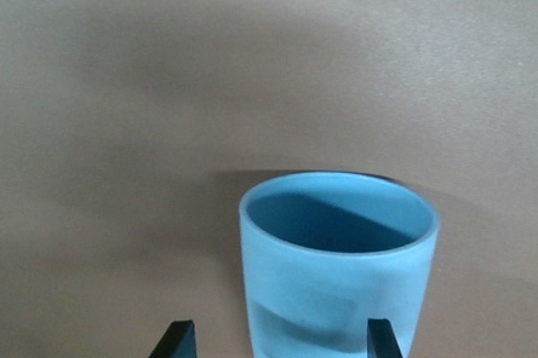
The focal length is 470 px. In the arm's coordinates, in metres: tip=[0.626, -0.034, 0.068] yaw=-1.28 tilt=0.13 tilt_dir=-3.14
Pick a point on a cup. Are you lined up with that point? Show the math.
Cup: pixel (333, 300)
Where the gripper would land: (281, 340)
Gap right in the image ≈ 0.019 m
Gap up in the image ≈ 0.024 m
Image right, in the arm's axes = (cos(yaw), sin(yaw)) = (cos(-1.28), sin(-1.28)) = (0.287, -0.958)
Image up, in the arm's axes = (-sin(yaw), cos(yaw)) = (0.958, 0.287)
Move = gap right × image right + gap up × image up = 0.019 × (0.287, -0.958) + 0.024 × (0.958, 0.287) = (0.028, -0.011) m
Goal = tip + move = (0.626, -0.034) + (0.028, -0.011) = (0.654, -0.045) m
Distance to move = √(0.028² + (-0.011)²) = 0.030 m
Lined up (within 0.02 m)? 0.030 ≥ 0.02, so no
